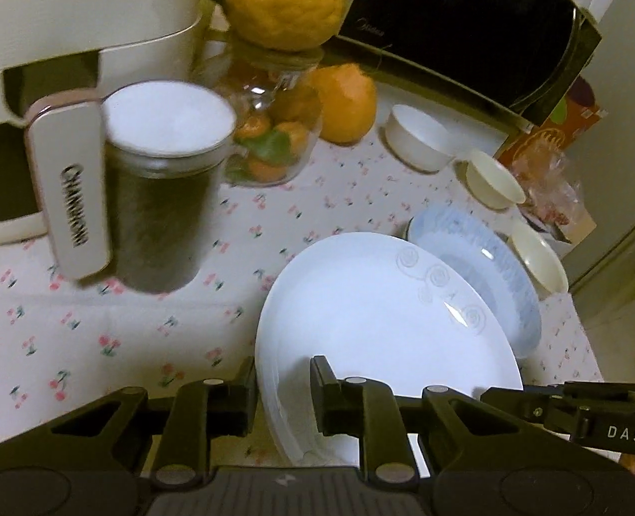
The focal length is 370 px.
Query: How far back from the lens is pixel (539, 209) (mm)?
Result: ~768mm.
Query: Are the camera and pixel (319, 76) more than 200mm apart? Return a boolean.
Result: True
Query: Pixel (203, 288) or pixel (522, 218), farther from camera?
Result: Pixel (522, 218).
